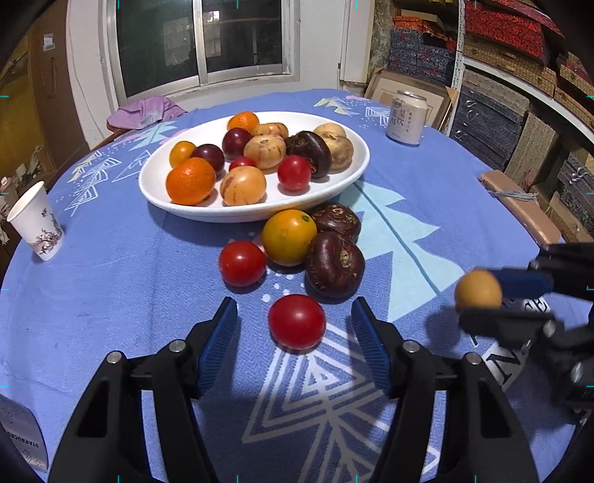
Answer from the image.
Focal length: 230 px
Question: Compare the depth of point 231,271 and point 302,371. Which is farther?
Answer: point 231,271

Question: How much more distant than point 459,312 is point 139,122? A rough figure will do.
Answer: 67 cm

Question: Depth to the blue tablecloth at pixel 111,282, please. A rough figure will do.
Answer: 15 cm

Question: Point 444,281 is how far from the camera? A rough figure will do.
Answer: 15 cm

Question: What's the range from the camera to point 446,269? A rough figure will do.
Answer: 16 cm

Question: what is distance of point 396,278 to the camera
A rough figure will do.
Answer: 16 cm

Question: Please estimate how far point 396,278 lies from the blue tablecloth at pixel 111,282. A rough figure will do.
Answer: 23 cm

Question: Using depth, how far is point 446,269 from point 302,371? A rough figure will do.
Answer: 14 cm

